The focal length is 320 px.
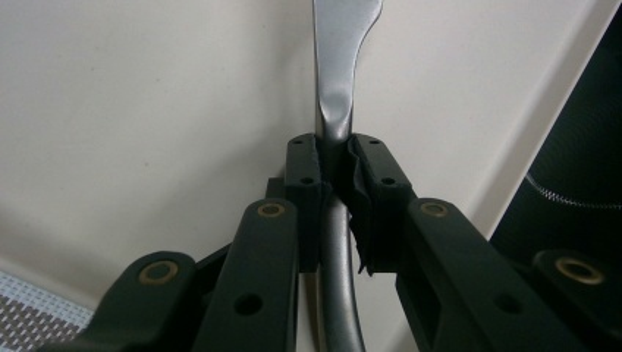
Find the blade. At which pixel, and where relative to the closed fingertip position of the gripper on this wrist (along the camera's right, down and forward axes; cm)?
(338, 65), offset (0.3, -2.9, -1.2)

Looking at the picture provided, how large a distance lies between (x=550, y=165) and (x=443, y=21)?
0.115m

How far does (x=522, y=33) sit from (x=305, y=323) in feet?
0.589

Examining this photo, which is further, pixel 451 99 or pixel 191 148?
pixel 451 99

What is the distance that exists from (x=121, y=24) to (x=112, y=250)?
63 mm

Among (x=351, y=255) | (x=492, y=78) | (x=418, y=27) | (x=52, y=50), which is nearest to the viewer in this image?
(x=52, y=50)

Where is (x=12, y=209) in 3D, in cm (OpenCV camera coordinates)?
(-7.5, 0.8, 7.9)

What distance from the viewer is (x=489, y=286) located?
0.171ft

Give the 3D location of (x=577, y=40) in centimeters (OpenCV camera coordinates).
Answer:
(15.8, -8.1, 18.8)

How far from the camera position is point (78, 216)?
0.283 feet

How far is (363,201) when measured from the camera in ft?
0.270

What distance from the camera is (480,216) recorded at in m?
0.159

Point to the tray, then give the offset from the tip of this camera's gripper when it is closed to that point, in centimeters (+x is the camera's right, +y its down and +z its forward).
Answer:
[147, 110], offset (-5.2, -1.4, -1.6)

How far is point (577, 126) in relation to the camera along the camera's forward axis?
198mm

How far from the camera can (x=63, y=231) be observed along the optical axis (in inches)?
3.34

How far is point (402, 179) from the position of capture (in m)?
0.080

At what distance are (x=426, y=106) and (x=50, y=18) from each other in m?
0.132

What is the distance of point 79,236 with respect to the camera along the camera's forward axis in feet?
0.284

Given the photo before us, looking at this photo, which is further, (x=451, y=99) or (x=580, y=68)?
(x=580, y=68)
